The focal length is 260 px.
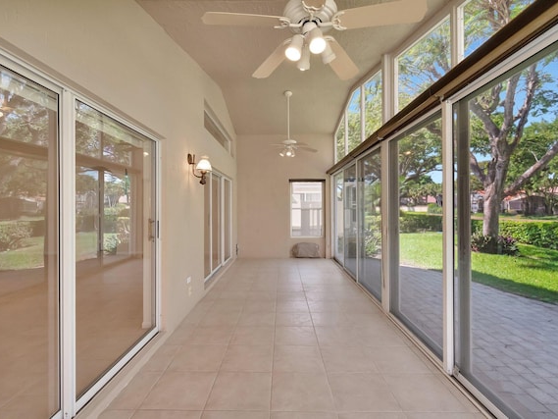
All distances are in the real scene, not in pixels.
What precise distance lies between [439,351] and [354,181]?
3353 mm

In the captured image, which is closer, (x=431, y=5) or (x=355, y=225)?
(x=431, y=5)

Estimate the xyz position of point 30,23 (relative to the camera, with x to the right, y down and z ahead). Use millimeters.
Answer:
(-1232, -927, 1345)

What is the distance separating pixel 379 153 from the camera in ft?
12.4

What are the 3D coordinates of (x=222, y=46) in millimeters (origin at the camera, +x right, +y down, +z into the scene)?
(-728, -2100, 3433)

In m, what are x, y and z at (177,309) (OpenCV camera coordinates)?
(-1.17, 1.15, 3.07)

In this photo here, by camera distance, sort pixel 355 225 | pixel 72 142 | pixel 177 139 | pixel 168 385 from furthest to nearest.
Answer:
pixel 355 225, pixel 177 139, pixel 168 385, pixel 72 142

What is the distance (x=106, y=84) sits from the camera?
6.27 ft

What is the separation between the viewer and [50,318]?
1.56 m

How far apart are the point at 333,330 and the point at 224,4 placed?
3.53 metres

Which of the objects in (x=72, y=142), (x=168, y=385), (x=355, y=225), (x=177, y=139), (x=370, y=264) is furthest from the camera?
(x=355, y=225)

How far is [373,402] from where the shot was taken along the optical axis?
1.81 meters

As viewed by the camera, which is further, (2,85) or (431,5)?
(431,5)

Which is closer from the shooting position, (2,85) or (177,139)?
(2,85)

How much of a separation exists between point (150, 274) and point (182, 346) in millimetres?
790

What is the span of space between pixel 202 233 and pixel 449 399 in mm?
3429

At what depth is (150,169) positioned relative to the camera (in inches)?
109

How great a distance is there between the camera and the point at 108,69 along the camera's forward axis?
76.1 inches

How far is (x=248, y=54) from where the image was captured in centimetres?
364

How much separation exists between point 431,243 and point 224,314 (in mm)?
2537

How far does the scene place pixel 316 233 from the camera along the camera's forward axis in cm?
744

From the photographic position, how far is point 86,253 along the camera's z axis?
188cm

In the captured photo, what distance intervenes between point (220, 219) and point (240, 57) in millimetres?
3192
